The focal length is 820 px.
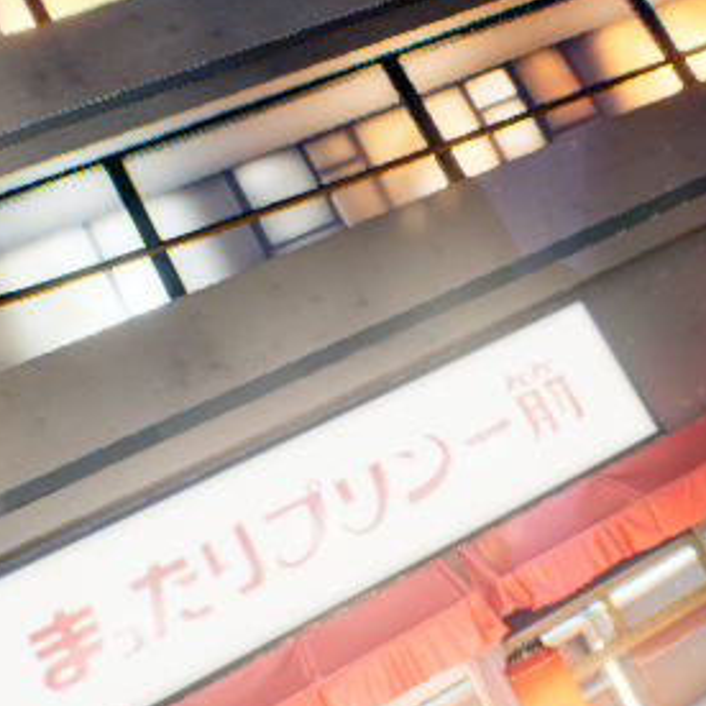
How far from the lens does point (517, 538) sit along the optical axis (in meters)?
6.25

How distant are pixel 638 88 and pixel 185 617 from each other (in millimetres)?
7422

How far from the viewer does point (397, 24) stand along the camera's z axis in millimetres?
8244

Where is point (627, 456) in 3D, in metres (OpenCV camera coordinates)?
(2.34, 0.88, 6.61)

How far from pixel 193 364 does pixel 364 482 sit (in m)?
1.73

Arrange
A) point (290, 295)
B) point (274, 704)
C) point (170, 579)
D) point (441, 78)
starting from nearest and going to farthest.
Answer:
point (274, 704) < point (170, 579) < point (290, 295) < point (441, 78)

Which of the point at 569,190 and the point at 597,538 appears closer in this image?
the point at 597,538

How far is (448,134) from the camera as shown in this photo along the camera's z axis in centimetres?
904

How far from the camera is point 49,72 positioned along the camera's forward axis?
26.2 feet

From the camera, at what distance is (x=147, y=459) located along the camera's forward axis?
22.4 ft

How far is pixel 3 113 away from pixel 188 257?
6.38 feet

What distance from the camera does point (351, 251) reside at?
744 centimetres

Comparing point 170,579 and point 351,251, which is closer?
point 170,579

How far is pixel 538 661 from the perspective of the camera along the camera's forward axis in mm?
5576

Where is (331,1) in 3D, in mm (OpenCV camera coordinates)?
(-142, -3414, 8313)

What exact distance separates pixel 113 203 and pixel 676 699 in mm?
7591

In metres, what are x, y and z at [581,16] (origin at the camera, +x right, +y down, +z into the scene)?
(2.65, -3.81, 9.24)

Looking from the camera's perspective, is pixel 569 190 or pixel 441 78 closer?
pixel 569 190

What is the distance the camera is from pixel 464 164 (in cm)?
892

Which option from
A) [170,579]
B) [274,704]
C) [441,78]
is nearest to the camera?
[274,704]

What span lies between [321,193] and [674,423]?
5219 millimetres

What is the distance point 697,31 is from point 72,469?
8.38 m

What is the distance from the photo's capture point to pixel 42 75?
7.99 metres
